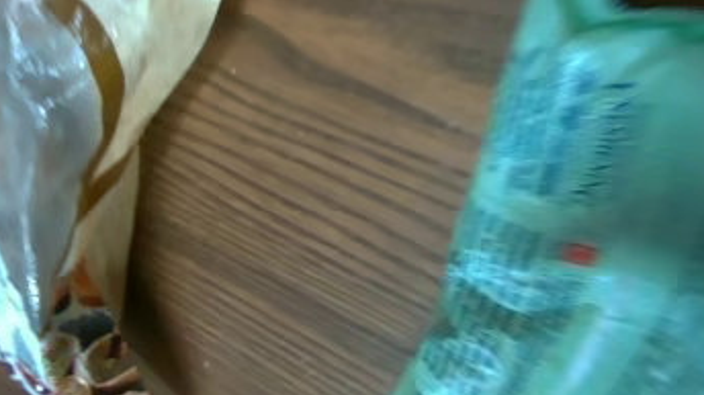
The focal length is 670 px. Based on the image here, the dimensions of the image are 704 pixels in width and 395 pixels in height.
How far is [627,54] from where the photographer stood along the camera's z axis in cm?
8.8

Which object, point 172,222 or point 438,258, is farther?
point 172,222

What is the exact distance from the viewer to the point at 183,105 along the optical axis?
180mm

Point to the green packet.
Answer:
[678, 293]

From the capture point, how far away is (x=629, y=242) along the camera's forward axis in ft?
0.308

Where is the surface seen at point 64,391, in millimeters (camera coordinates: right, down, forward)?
(-84, 57, 188)

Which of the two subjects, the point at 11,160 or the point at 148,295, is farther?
the point at 148,295

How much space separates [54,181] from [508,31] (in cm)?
10.9

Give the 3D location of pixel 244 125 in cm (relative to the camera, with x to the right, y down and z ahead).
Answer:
(-2.7, -1.8, 17.0)

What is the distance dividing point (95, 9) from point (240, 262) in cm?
7.8

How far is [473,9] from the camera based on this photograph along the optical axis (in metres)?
0.130

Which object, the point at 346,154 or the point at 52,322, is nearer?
the point at 346,154

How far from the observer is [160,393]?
233mm

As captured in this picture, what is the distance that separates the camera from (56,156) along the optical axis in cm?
15.5

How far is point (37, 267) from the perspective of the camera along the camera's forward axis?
169 millimetres

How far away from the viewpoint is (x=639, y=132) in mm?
89

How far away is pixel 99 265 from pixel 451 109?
0.388 feet

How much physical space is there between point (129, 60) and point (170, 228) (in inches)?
2.60
